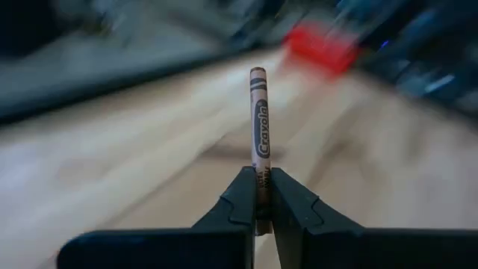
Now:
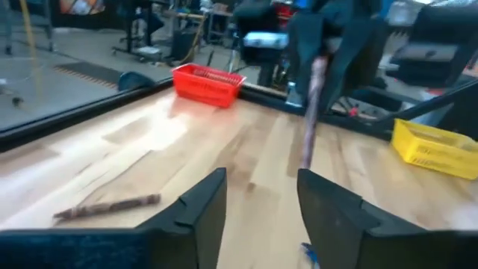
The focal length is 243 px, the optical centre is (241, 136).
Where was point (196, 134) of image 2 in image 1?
[309, 97]
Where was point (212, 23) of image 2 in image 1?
out of view
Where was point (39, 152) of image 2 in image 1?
[177, 88]
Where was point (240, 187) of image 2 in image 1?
[359, 163]
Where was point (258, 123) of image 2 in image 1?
[374, 97]
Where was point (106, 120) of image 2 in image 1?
[226, 68]
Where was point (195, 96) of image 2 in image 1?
[307, 57]
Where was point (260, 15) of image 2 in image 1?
out of view
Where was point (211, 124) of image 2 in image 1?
[324, 89]
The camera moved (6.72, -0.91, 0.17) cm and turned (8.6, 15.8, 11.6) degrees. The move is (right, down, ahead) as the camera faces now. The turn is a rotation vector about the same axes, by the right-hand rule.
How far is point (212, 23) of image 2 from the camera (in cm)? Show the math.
Same point in image 1: out of view, so can't triangulate
Estimated depth ≈ 526.4 cm
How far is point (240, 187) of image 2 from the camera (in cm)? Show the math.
Same point in image 1: (359, 163)
Lens distortion: small
Corrected for the turn = (359, 163) rotated by (-8.6, -15.8, -11.6) degrees = (292, 180)
Disparity in x = 292 - 240 = 52 px
Pixels from centre = 292 - 241 = 51 px
Depth = (focal length × move right - pixels from centre × move ahead) / disparity = (243 × 6.72 - 51 × 0.17) / 52 = (1632.96 - 8.67) / 52 = 1624.29 / 52 = 31.2 cm
